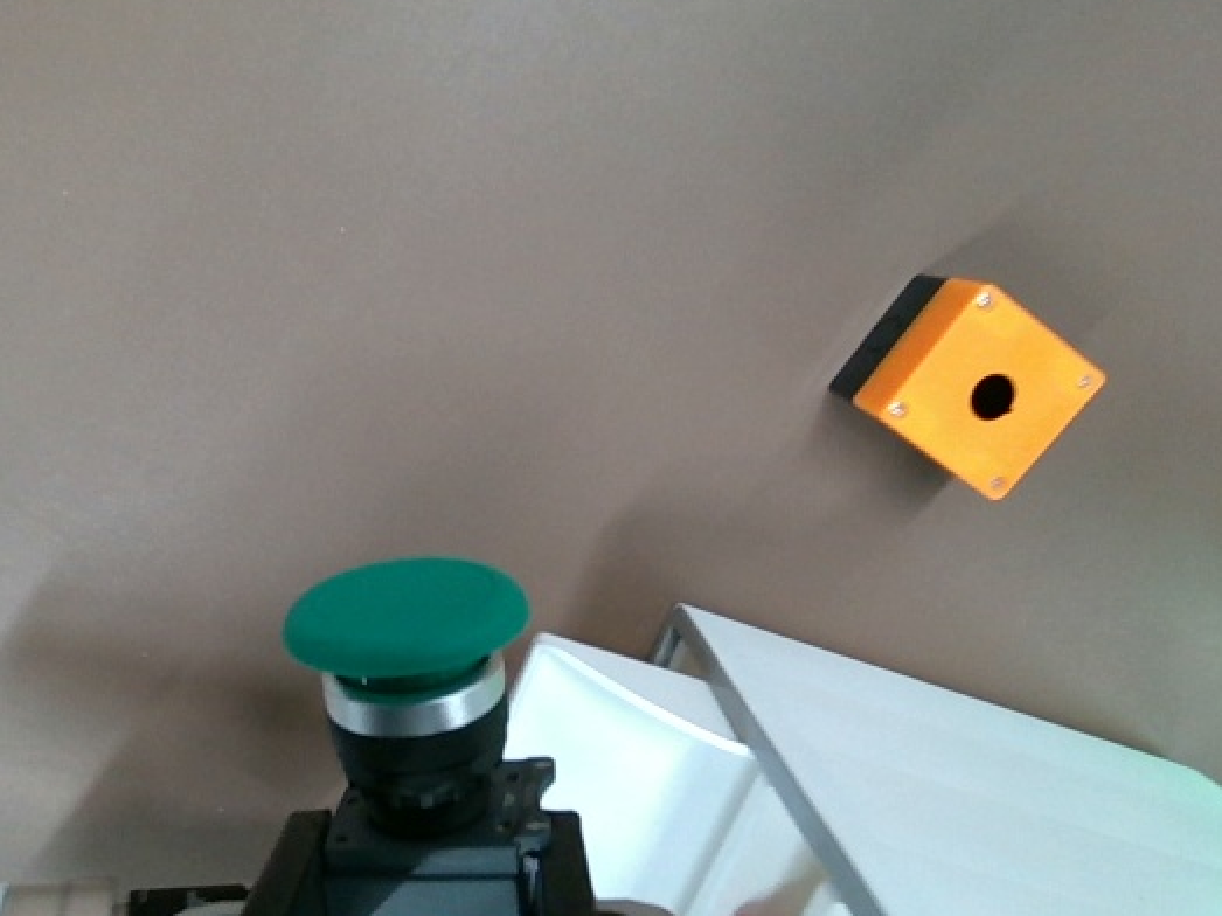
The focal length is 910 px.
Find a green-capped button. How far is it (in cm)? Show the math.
Position in the image: (421, 618)
Endpoints: (285, 629), (527, 609)
Span in the image = sqrt((527 - 285)^2 + (629 - 609)^2) = 243 px
Actual span: about 3.8 cm
Distance = focal length * actual span / span in the image = 910 * 3.8 / 243 = 14.2 cm
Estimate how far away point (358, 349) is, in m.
0.45
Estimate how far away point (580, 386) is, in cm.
46.1
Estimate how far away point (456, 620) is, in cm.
13.9
